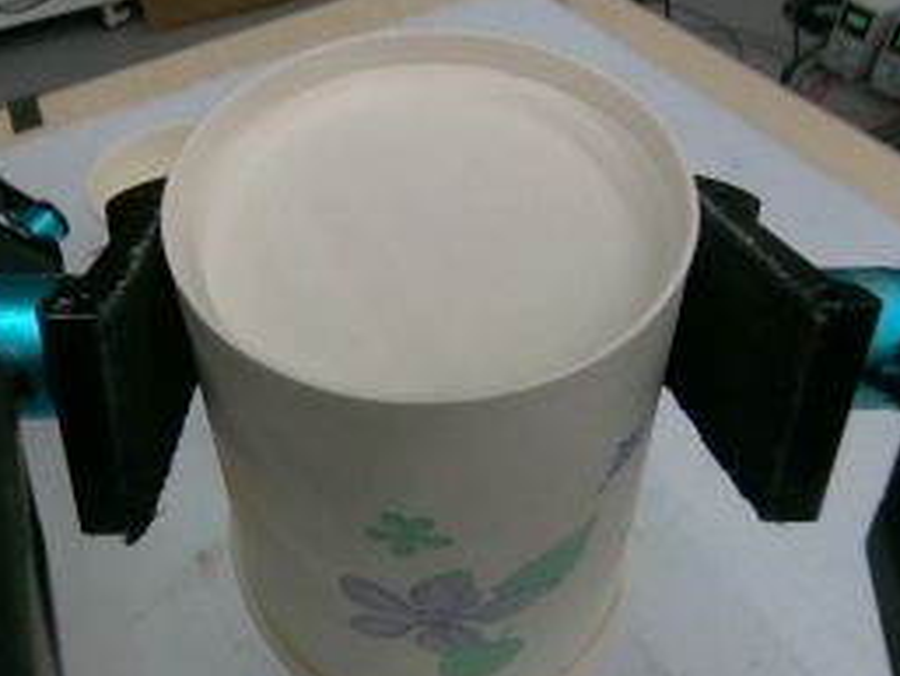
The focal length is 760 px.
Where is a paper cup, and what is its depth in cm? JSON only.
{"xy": [428, 204], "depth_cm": 9.0}
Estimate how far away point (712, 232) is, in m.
0.089
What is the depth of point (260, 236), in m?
0.088
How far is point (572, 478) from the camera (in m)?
0.082
